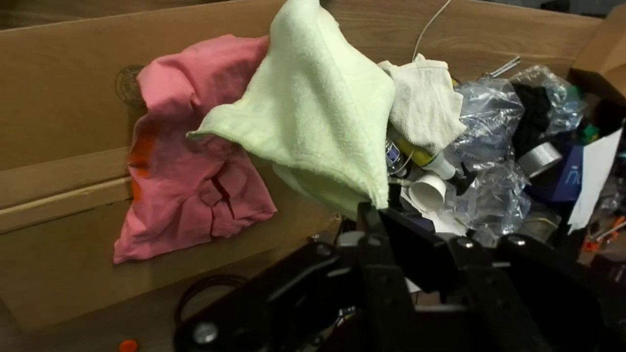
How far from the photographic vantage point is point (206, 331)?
0.278 ft

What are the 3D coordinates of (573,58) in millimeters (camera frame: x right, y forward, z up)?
(747, 1037, 344)

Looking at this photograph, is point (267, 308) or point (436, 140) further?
point (436, 140)

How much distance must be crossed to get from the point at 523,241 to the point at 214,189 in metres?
0.410

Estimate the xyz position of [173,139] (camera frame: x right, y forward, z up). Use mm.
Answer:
(-165, 421, 45)

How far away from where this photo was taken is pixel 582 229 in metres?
1.225

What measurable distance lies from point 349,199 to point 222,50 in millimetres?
279

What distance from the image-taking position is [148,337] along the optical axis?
2.835 ft

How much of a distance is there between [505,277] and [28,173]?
1.602 feet

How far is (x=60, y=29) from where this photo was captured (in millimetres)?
372

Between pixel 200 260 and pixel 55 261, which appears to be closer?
pixel 55 261

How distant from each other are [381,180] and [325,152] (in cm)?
3.0

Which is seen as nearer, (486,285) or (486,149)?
(486,285)

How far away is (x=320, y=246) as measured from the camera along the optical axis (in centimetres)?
12.1

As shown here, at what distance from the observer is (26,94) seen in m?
0.380

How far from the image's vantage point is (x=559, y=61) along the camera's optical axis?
1.021 meters

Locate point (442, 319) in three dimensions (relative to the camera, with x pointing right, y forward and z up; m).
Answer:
(0.033, 0.092, -0.036)

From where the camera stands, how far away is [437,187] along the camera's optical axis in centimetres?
87.8

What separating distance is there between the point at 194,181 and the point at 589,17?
3.797 ft

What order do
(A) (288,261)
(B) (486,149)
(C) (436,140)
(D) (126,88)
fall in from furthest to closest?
(B) (486,149) → (C) (436,140) → (D) (126,88) → (A) (288,261)

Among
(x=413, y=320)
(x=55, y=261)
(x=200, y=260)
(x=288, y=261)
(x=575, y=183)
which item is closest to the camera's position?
(x=413, y=320)

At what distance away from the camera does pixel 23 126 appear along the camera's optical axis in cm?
38.9
